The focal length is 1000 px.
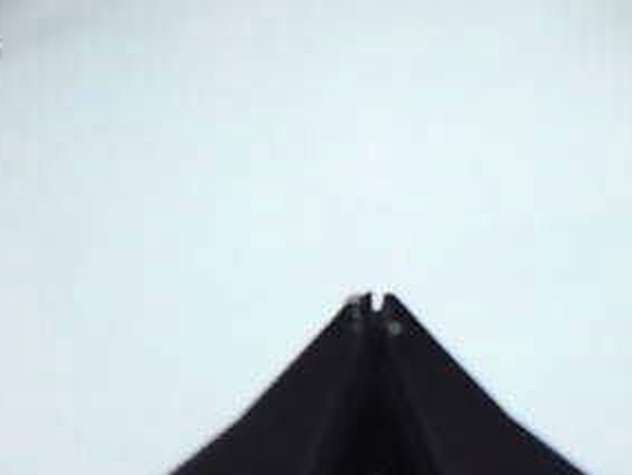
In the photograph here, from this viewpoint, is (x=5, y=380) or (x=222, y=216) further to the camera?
(x=222, y=216)

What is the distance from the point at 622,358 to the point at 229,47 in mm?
213

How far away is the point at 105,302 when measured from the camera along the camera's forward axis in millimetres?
294

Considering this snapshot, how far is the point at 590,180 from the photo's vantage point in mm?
315

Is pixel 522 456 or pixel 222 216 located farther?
pixel 222 216

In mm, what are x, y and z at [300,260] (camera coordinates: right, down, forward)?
(-5, 7, 300)

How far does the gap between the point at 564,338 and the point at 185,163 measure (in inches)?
5.66

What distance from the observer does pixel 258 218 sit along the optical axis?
1.037 ft

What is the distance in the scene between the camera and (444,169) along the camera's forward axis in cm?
32.6

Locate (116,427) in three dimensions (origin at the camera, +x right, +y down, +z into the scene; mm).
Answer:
(-49, 46, 259)

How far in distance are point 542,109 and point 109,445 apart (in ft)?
0.608

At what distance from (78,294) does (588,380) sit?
14.4 cm

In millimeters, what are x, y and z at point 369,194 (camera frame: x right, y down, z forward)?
(17, -14, 321)

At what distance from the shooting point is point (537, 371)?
25.9 cm

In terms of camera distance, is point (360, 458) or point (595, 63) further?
point (595, 63)

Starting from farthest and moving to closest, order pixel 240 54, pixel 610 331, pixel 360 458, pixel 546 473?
1. pixel 240 54
2. pixel 610 331
3. pixel 360 458
4. pixel 546 473

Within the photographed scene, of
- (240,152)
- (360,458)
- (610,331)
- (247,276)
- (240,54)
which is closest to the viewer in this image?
(360,458)

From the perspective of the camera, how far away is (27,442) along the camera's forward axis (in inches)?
10.18

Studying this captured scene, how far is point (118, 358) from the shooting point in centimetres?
27.6

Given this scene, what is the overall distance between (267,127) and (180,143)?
31mm

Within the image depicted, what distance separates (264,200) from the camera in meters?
0.323

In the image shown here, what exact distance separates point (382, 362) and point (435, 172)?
22.2cm

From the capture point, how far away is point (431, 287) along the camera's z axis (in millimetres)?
286
